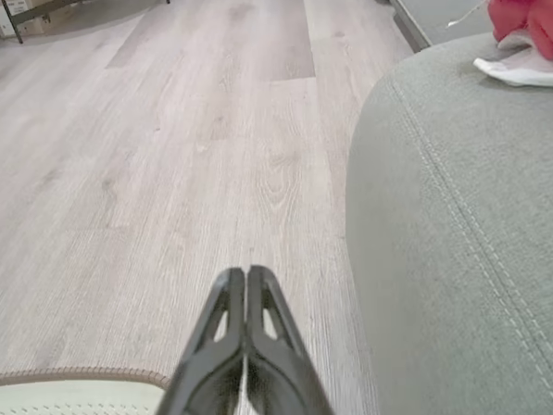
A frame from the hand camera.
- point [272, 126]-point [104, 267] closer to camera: point [104, 267]
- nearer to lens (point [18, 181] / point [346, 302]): point [346, 302]
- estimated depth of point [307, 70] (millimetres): 1391
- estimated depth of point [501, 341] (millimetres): 253
